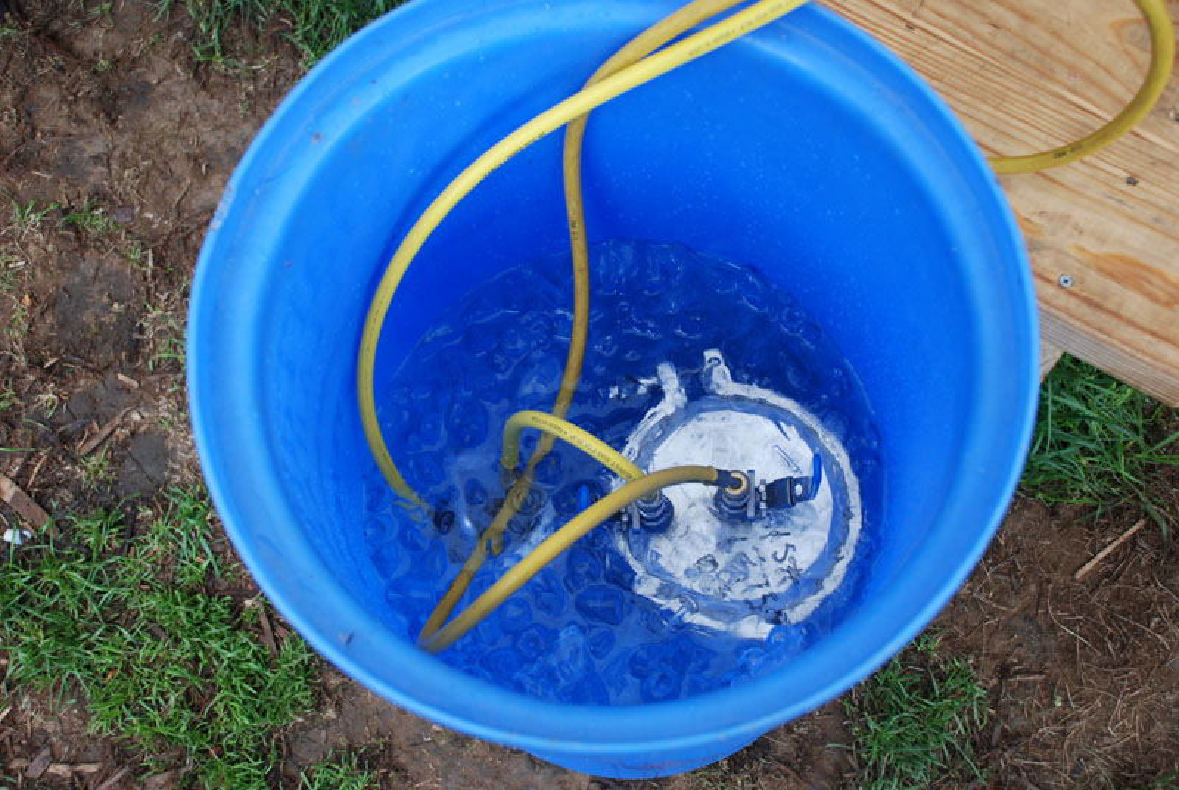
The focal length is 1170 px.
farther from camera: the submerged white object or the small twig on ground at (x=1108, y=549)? The small twig on ground
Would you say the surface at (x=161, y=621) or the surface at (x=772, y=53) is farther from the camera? The surface at (x=161, y=621)
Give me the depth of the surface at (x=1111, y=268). 3.6 feet
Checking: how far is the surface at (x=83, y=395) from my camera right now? 4.9 feet
